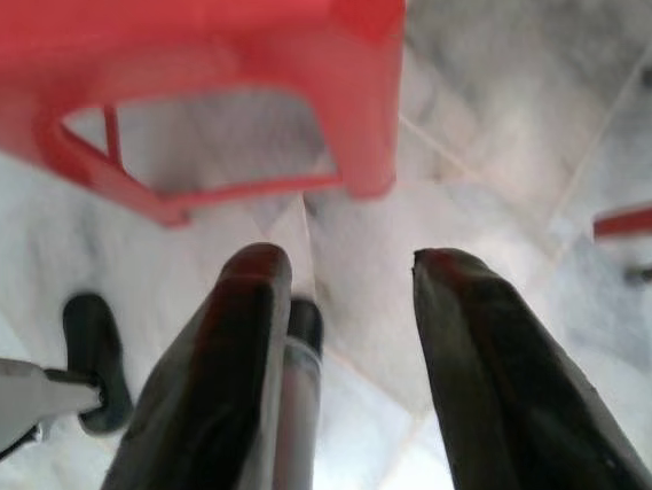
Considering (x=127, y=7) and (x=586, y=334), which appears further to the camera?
(x=586, y=334)

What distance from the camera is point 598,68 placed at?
61.3cm

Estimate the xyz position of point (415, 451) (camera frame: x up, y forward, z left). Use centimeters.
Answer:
(-27.5, 61.6, -11.8)

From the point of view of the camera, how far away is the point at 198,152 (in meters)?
0.63

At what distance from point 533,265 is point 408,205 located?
186mm

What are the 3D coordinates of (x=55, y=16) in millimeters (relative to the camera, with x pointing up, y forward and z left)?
(98, 190, 116)

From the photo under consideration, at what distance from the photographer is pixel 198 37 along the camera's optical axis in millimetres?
187

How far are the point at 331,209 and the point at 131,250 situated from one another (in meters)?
0.28

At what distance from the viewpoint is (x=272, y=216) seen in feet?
2.05

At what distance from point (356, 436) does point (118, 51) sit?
56.2 centimetres

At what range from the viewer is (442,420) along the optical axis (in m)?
0.08

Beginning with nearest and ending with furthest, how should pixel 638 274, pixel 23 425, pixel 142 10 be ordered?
1. pixel 142 10
2. pixel 23 425
3. pixel 638 274

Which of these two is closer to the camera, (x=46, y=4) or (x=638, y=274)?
(x=46, y=4)

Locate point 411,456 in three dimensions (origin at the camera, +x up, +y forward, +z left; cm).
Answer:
(-28.1, 61.6, -11.4)

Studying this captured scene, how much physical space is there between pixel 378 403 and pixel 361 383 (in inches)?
1.36

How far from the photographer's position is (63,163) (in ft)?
1.05

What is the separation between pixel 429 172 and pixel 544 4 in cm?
28.3

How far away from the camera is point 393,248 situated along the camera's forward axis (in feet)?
2.03

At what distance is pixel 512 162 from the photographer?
0.62 metres

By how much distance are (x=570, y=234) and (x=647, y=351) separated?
186mm

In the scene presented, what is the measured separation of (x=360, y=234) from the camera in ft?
2.04

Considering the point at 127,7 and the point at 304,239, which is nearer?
the point at 127,7

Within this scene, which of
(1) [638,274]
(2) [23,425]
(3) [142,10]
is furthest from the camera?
(1) [638,274]
